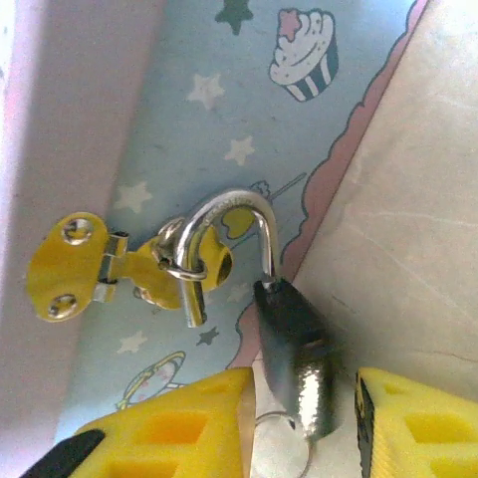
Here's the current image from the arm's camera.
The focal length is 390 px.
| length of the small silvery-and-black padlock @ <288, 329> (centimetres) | 4.2 |
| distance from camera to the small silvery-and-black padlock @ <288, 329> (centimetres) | 8.8 |
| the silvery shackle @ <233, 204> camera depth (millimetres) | 81 |
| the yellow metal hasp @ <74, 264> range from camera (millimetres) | 70 |
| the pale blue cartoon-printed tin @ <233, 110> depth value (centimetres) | 7.5 |
